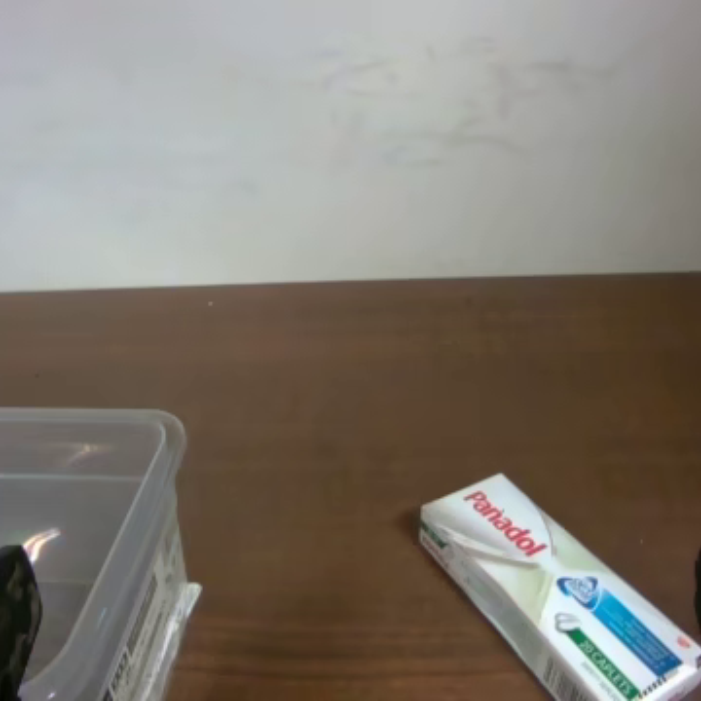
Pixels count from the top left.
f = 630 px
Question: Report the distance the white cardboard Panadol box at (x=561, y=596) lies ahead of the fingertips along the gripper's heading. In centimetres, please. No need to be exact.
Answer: 12 cm

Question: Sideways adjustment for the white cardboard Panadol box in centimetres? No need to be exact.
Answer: right 9 cm

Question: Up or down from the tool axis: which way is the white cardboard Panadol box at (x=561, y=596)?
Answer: down

